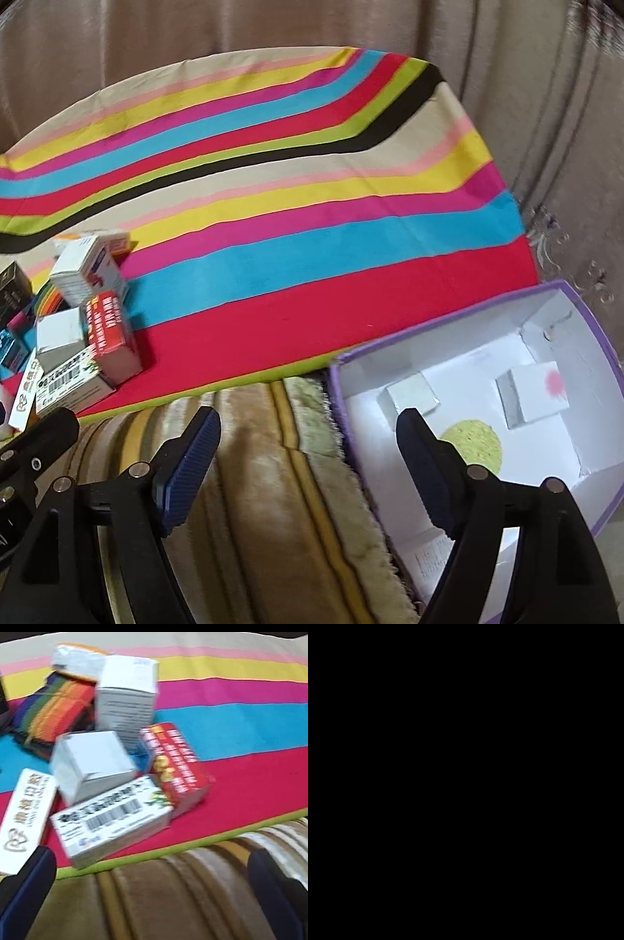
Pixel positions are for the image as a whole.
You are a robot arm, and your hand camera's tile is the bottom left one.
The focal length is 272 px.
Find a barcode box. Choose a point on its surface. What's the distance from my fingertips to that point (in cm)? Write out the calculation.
Where the fingertips would meet: at (147, 853), depth ≈ 13.1 cm
Barcode box: at (112, 824), depth ≈ 17.0 cm
Forward = object depth - fingertip depth = 17.0 - 13.1 = 3.9 cm
Right of the fingertips ≈ -2.3 cm
Down from the fingertips ≈ -0.8 cm
Distance = sqrt(forward^2 + right^2 + down^2) = sqrt(3.9^2 + (-2.3)^2 + (-0.8)^2) = 4.6 cm
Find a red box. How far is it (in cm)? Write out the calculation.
Position in the image: (177, 769)
Edge pixels: (153, 776), (194, 754)
Size in the image = sqrt((194 - 153)^2 + (776 - 754)^2) = 47 px
True size ≈ 3.4 cm
Depth = focal length * true size / size in the image = 272 * 3.4 / 47 = 19.7 cm
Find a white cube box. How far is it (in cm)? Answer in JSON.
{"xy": [92, 765], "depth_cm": 17.5}
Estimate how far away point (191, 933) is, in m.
0.127
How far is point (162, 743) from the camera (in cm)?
19.2
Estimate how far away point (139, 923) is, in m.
0.132
